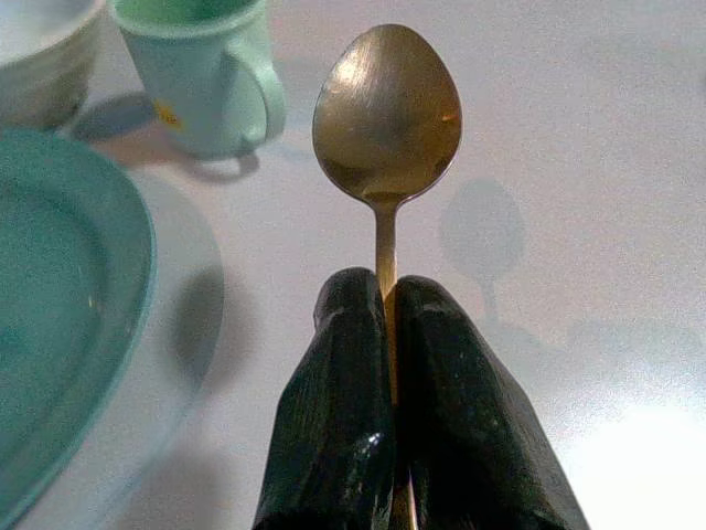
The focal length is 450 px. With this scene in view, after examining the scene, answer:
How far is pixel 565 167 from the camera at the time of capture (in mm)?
250

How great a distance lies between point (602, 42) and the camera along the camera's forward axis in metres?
0.332

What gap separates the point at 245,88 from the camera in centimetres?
23.8

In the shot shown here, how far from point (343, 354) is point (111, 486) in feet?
0.447

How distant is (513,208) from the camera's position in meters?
0.232

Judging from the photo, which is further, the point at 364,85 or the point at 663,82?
the point at 663,82

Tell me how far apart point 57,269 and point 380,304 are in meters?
0.182

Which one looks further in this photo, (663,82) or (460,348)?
(663,82)

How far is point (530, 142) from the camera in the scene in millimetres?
263

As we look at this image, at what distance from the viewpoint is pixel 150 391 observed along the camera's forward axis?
173mm

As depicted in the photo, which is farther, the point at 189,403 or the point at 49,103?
the point at 49,103

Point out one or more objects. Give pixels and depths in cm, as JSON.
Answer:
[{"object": "gold spoon", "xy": [386, 112], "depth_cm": 12.4}]

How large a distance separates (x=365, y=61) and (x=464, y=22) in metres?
0.273

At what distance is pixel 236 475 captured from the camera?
0.158 meters

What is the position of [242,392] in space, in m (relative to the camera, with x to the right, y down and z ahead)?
(-0.044, 0.052, 0.176)

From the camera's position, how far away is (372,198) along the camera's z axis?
4.81 inches

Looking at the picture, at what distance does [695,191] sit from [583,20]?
0.631 ft

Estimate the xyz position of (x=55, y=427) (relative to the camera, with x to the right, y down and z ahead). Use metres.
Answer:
(-0.098, 0.055, 0.147)
